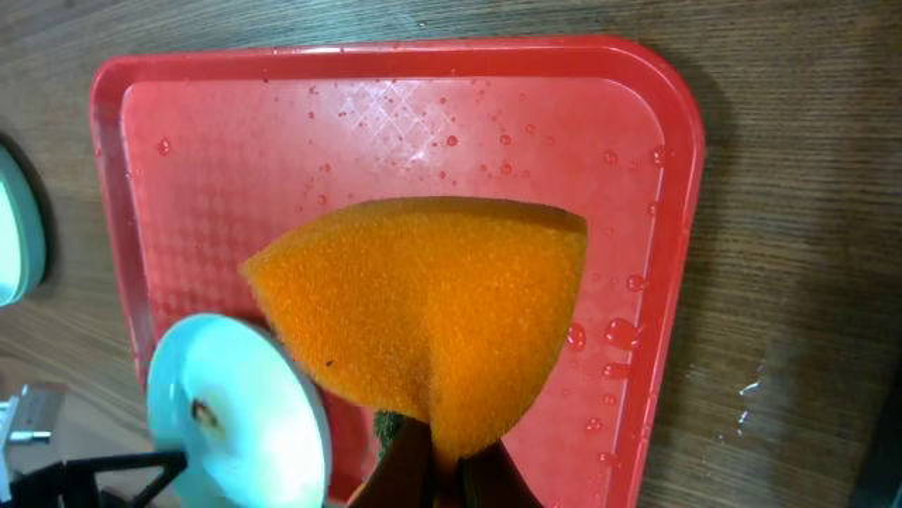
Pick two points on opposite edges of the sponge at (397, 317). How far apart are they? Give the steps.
True size ≈ 4.2 cm
Endpoints: (351, 400), (465, 197)
Size in pixels = √((465 − 351)² + (400 − 197)²) = 233 px
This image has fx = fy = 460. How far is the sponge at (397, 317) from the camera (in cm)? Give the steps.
Distance from the camera = focal length × true size ÷ size in pixels = 460 × 4.2 ÷ 233 = 8.3 cm
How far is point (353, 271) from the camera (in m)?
0.080
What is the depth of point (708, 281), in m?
0.200
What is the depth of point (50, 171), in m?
0.413
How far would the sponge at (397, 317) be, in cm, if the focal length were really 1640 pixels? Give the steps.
Distance from the camera = focal length × true size ÷ size in pixels = 1640 × 4.2 ÷ 233 = 29.6 cm
